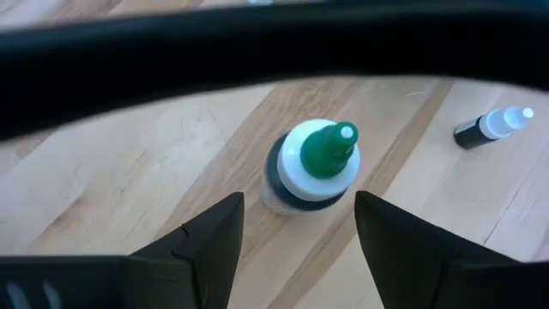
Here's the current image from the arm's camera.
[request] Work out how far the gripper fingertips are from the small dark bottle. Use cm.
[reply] 14.5cm
